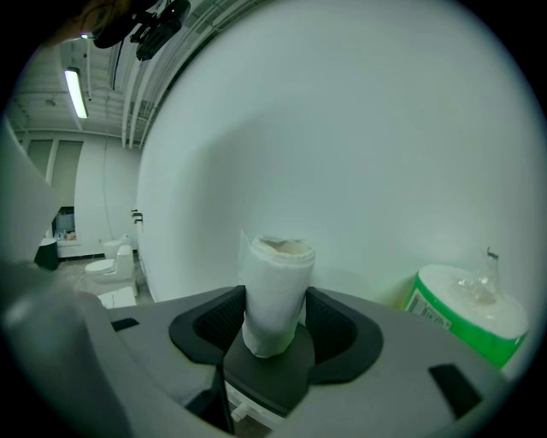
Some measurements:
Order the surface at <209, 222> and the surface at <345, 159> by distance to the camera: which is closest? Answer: surface at <345, 159>
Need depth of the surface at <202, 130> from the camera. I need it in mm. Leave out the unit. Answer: 231
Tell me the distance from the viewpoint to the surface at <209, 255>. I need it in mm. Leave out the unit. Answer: 226
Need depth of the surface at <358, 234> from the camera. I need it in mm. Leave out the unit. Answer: 101
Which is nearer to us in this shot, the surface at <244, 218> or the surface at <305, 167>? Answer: surface at <305, 167>
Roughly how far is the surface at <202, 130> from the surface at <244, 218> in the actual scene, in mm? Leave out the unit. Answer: 237
